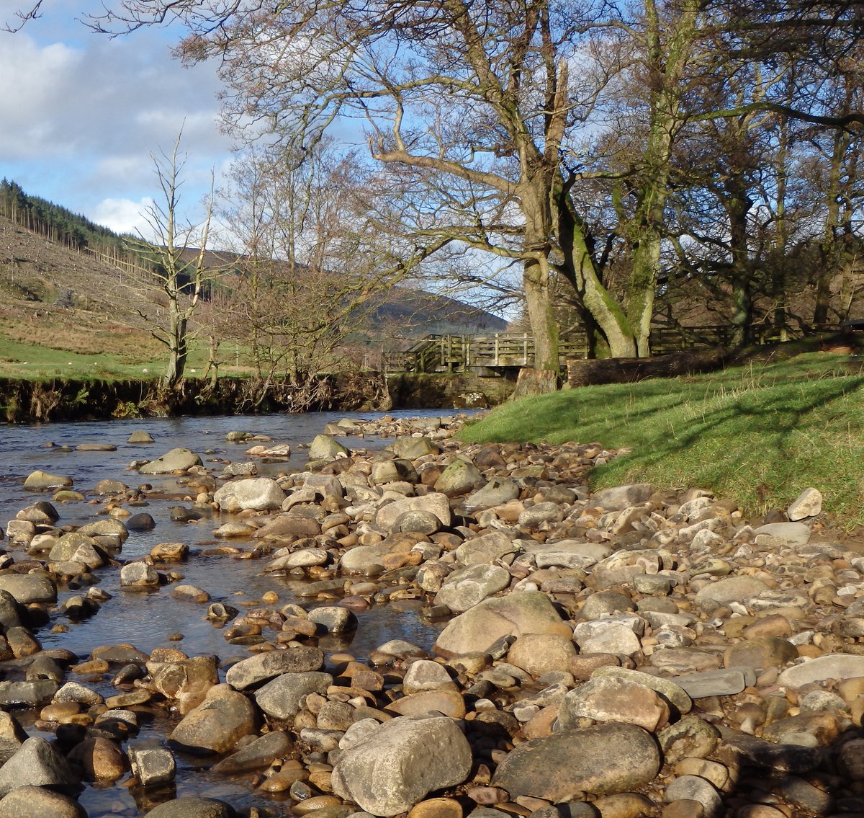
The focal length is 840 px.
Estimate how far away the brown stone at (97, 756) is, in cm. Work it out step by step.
Edges: (67, 759), (127, 759)
True size ≈ 27.1 cm
Size in pixels = 127 − 67 = 60 px
Distance = focal length × true size ÷ size in pixels = 840 × 27.1 ÷ 60 = 379.4 cm
